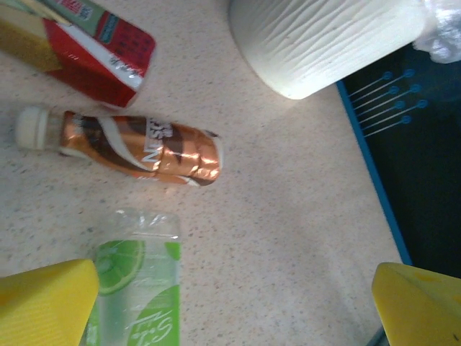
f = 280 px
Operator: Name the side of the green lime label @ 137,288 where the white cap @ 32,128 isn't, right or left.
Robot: right
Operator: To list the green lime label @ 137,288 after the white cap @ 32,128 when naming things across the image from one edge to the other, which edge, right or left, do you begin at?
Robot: left
